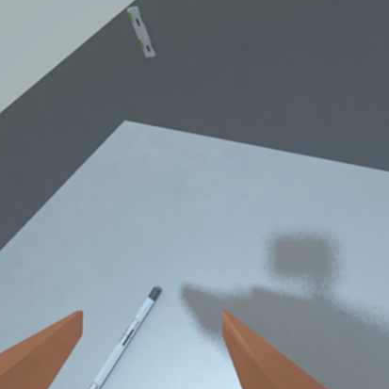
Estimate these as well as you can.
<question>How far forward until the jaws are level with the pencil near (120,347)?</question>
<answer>119 millimetres.</answer>
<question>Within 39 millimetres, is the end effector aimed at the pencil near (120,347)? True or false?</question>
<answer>False.</answer>
